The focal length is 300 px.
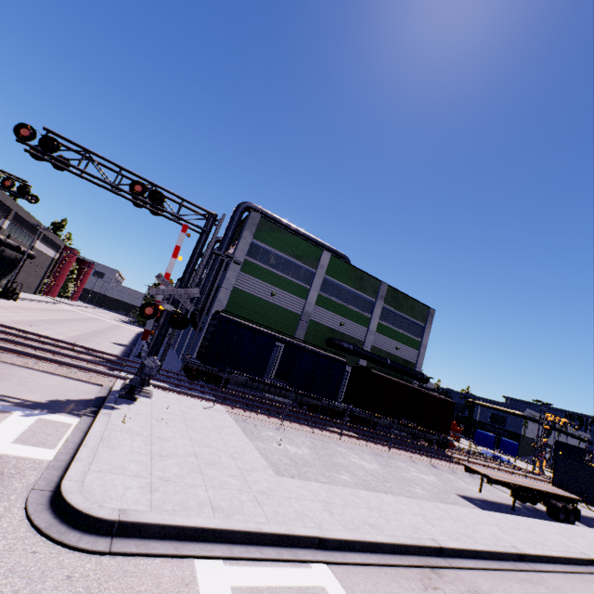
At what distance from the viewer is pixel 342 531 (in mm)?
7102

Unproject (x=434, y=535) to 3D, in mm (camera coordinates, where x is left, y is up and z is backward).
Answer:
(-4079, -7045, -8789)

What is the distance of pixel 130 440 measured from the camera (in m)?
8.14

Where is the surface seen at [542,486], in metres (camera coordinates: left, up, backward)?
(-15.61, -12.07, -18.89)

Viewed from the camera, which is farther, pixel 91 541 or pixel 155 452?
pixel 155 452

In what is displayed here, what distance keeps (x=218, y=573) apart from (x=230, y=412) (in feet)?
36.4

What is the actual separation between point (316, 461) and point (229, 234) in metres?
19.8

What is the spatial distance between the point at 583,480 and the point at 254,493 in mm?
27305

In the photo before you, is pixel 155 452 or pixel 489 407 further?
pixel 489 407

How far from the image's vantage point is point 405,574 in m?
6.74

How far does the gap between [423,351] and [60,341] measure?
34.2 meters

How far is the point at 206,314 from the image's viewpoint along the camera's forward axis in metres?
25.8

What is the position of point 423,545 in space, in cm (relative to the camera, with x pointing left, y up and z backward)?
(-336, -658, -787)

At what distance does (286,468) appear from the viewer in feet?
37.7

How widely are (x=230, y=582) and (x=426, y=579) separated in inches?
193

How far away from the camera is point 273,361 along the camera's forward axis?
1075 inches

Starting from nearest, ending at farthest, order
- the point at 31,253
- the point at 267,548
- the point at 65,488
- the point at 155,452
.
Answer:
the point at 65,488 → the point at 267,548 → the point at 155,452 → the point at 31,253

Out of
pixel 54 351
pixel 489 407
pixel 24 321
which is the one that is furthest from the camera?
pixel 489 407

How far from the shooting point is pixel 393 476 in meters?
15.6

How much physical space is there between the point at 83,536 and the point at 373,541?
616 centimetres

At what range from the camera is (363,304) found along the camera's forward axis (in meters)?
32.0

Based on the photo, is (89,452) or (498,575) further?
(498,575)

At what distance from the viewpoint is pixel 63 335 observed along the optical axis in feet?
75.6
